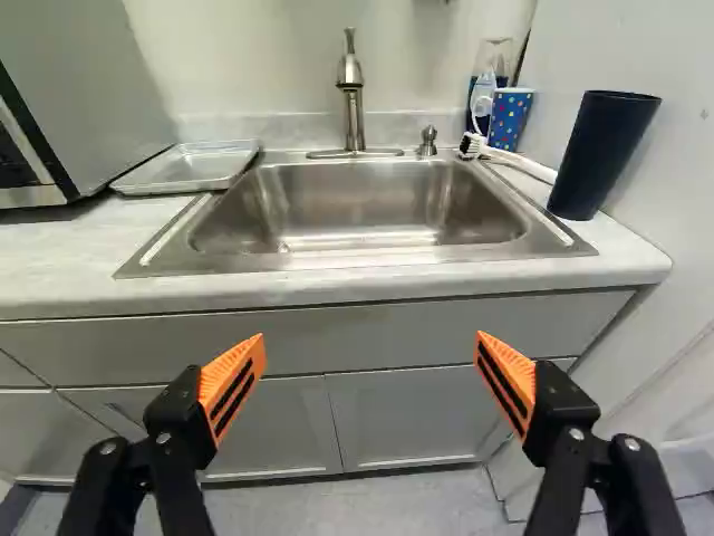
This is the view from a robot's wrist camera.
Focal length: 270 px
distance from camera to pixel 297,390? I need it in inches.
18.6 inches.
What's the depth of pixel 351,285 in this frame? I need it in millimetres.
325 millimetres.
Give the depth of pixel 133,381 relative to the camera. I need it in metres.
0.421 metres.
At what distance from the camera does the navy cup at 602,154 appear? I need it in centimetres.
35.4 centimetres.
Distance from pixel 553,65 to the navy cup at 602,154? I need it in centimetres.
34.0 centimetres.
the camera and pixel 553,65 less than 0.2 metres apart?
No.
